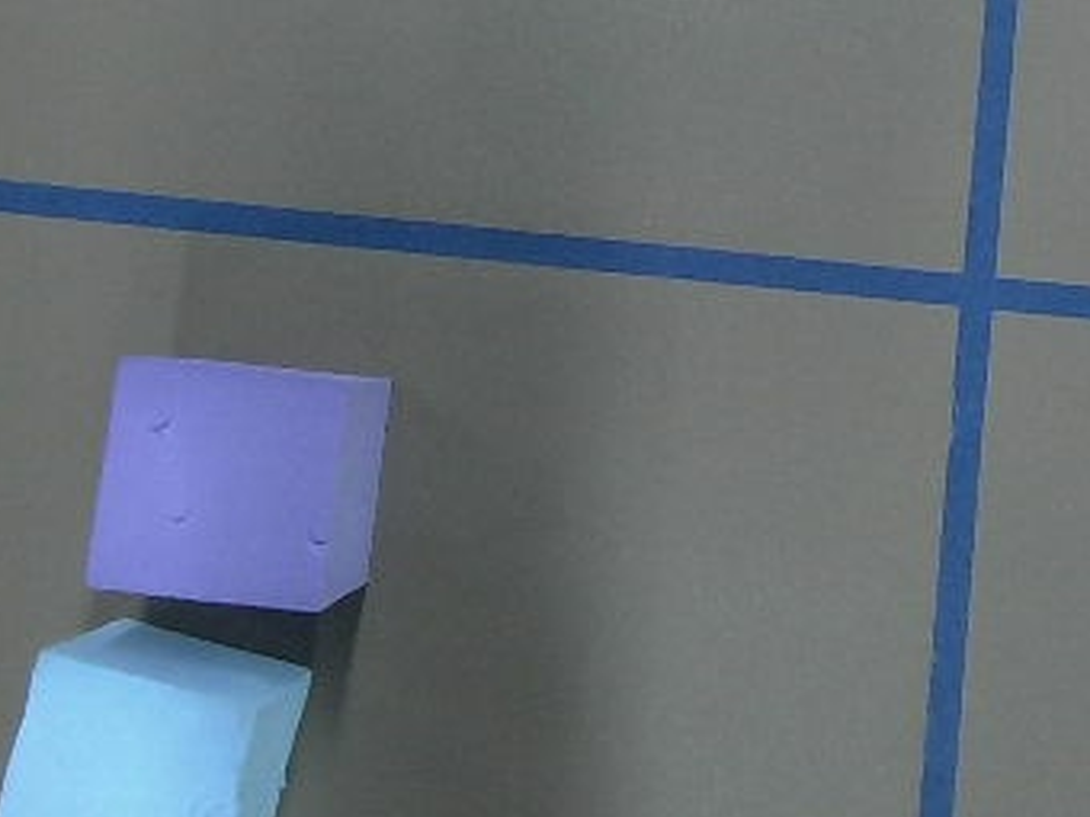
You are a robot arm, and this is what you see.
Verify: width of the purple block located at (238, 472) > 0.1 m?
no
